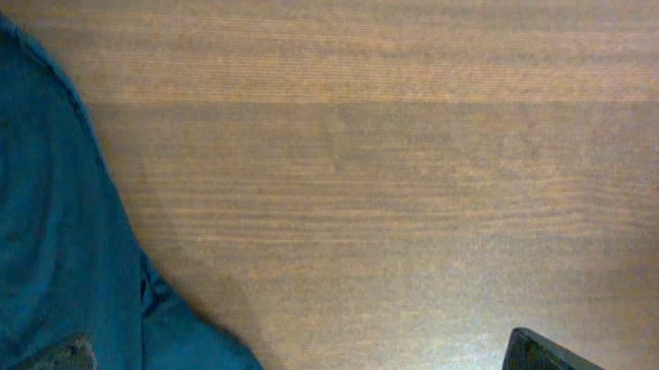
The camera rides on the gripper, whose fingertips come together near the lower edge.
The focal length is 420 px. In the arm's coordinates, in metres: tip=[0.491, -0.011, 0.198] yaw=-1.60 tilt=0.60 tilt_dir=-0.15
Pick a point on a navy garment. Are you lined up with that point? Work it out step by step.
Navy garment: pixel (21, 270)
Where the gripper would land if lowered straight down: (279, 291)
Offset right in the image ≈ -0.163 m
Offset up in the image ≈ 0.014 m
Image right, in the arm's axes = (cos(yaw), sin(yaw)) = (cos(-1.60), sin(-1.60)) = (-0.029, -1.000)
Image up, in the arm's axes = (-sin(yaw), cos(yaw)) = (1.000, -0.029)
Move = offset right × image right + offset up × image up = -0.163 × (-0.029, -1.000) + 0.014 × (1.000, -0.029) = (0.019, 0.163) m
Goal = tip + move = (0.491, -0.011) + (0.019, 0.163) = (0.510, 0.152) m
Distance to move = √(0.019² + 0.163²) = 0.164 m
Lined up (within 0.02 m)? 0.164 ≥ 0.02, so no
